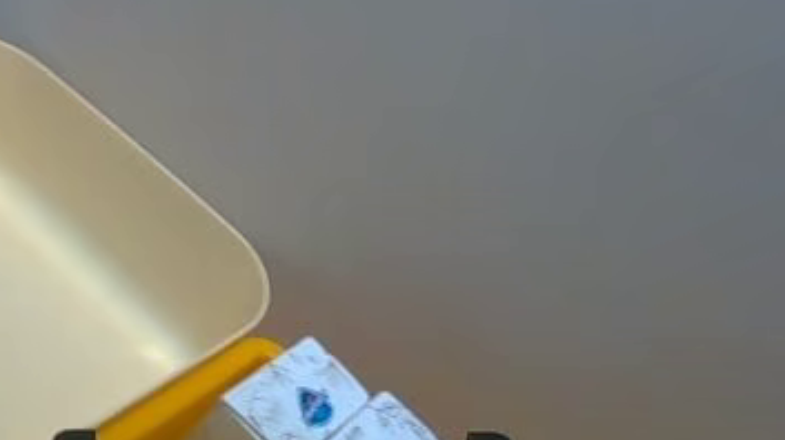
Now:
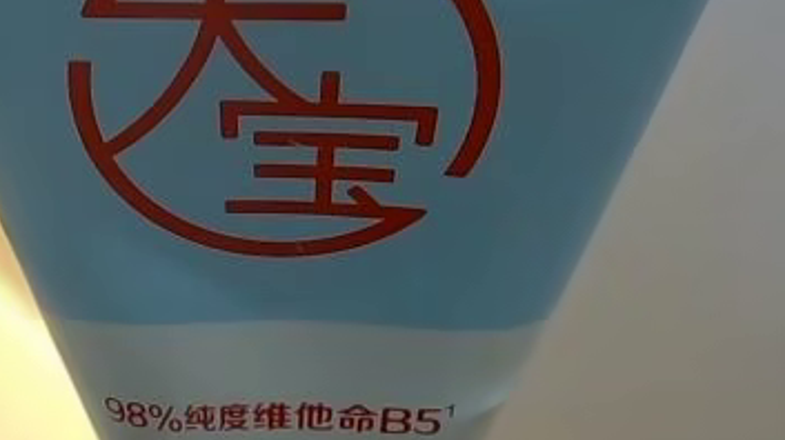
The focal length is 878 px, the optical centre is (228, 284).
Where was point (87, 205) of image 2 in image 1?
moved
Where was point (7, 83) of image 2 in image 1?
moved
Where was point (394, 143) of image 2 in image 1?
moved
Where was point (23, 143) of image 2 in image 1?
moved
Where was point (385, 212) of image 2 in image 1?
moved
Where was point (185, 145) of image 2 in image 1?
out of view
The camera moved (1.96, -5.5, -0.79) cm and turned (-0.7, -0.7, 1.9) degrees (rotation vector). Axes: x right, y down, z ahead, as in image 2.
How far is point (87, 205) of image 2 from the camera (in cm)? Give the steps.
Same point in image 1: it moved, so can't triangulate
Depth by eye ≈ 8.6 cm
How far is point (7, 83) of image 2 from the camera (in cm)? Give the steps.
Same point in image 1: it moved, so can't triangulate
Depth by eye ≈ 7.7 cm
